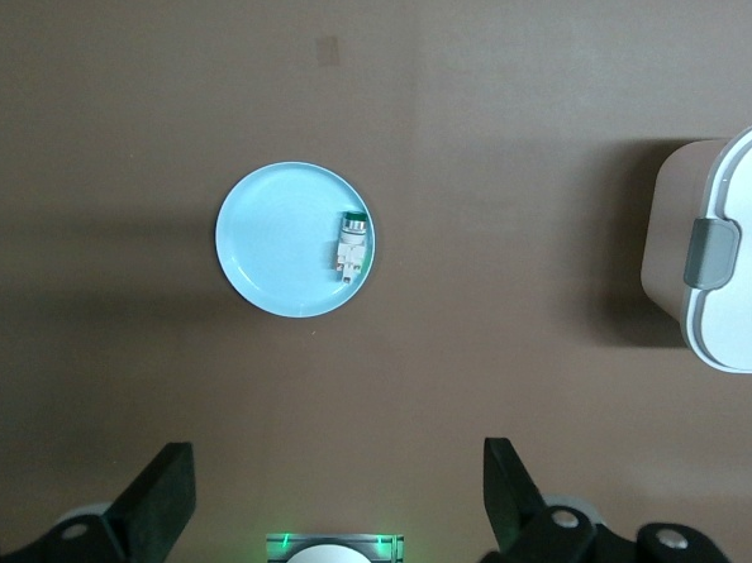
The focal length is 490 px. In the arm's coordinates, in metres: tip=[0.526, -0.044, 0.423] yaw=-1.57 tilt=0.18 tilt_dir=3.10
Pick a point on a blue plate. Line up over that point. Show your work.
Blue plate: at (267, 242)
Spot straight below the gripper: (366, 223)
Error right in the picture: about -0.118 m
Error up in the picture: about -0.022 m
Picture right, in the arm's axes = (cos(yaw), sin(yaw)) = (cos(-1.57), sin(-1.57)) = (0.001, -1.000)
Picture up, in the arm's axes = (-sin(yaw), cos(yaw)) = (1.000, 0.001)
Move = error right * picture right + error up * picture up = -0.118 * (0.001, -1.000) + (-0.022) * (1.000, 0.001) = (-0.022, 0.118) m
New position = tip + move = (0.526, -0.044) + (-0.022, 0.118) = (0.504, 0.074) m
Length of the move = sqrt((-0.022)^2 + 0.118^2) = 0.120 m
Already lined up (within 0.02 m)? 0.120 >= 0.02, so no
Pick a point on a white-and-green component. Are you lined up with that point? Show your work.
White-and-green component: at (351, 246)
Spot straight below the gripper: (366, 223)
Error right in the picture: about -0.017 m
Error up in the picture: about -0.022 m
Picture right, in the arm's axes = (cos(yaw), sin(yaw)) = (cos(-1.57), sin(-1.57)) = (0.001, -1.000)
Picture up, in the arm's axes = (-sin(yaw), cos(yaw)) = (1.000, 0.001)
Move = error right * picture right + error up * picture up = -0.017 * (0.001, -1.000) + (-0.022) * (1.000, 0.001) = (-0.022, 0.017) m
New position = tip + move = (0.526, -0.044) + (-0.022, 0.017) = (0.504, -0.027) m
Length of the move = sqrt((-0.022)^2 + 0.017^2) = 0.028 m
Lined up (within 0.02 m)? 0.028 >= 0.02, so no
